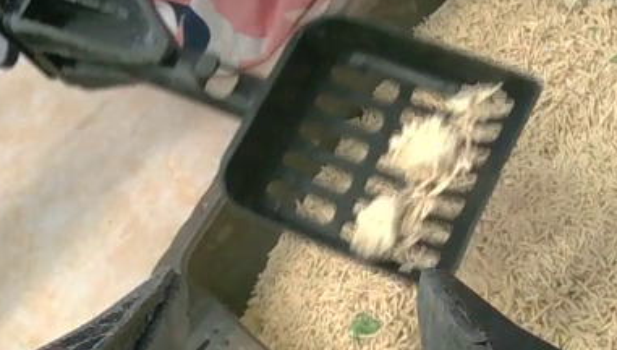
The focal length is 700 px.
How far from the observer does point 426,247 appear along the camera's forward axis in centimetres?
27.0

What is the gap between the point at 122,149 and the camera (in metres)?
0.554

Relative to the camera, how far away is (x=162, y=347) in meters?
0.123

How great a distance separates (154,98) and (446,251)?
36.4 centimetres

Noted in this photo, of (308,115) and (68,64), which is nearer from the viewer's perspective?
(308,115)

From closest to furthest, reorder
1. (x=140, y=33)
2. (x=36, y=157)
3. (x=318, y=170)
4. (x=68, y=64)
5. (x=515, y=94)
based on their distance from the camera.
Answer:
(x=515, y=94) → (x=318, y=170) → (x=140, y=33) → (x=68, y=64) → (x=36, y=157)

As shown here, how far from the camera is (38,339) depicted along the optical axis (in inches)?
19.12

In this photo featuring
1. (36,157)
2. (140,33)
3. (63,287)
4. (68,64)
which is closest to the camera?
(140,33)

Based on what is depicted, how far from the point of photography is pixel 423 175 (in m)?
0.283

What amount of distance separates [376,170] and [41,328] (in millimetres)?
312

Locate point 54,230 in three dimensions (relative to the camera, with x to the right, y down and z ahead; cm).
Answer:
(-19.4, 4.3, 53.9)

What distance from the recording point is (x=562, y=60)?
38.7cm

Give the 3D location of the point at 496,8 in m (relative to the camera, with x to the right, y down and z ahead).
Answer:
(0.112, -0.099, 0.417)

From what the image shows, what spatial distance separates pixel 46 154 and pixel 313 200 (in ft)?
1.219

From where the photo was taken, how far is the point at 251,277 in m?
0.404

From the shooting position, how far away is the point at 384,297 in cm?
36.0

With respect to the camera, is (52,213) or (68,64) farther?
(52,213)

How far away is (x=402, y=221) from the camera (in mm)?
278

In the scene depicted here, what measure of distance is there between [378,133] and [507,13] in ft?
0.531

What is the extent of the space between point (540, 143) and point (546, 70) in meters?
0.043

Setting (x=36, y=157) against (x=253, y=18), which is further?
(x=36, y=157)

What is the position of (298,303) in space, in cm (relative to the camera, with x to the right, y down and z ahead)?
(-0.5, 7.1, 38.7)

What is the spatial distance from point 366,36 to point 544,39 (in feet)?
0.461
